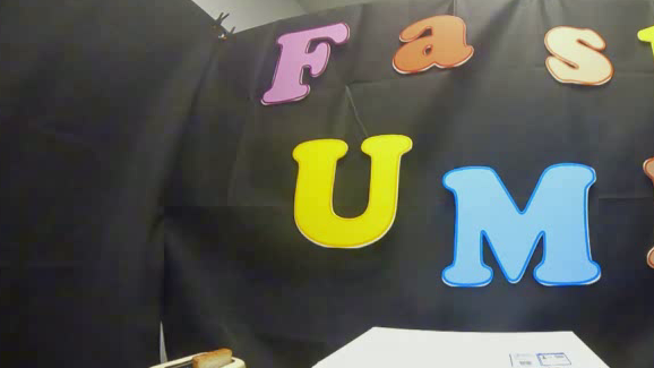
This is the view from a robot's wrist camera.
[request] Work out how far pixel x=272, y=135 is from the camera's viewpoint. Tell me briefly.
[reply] Around 105.5 cm.
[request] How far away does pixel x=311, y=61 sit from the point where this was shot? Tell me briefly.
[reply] Somewhere near 110.1 cm.
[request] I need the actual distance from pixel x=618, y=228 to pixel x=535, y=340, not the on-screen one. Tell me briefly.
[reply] The distance is about 35.3 cm.
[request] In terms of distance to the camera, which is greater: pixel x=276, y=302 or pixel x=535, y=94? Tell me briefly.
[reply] Pixel x=276, y=302 is the more distant one.
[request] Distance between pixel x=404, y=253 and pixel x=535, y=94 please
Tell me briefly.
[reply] Roughly 53.7 cm.
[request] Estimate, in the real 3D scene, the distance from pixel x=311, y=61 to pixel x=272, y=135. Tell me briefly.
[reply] Straight line: 28.7 cm.
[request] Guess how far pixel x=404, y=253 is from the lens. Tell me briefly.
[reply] Roughly 79.1 cm.
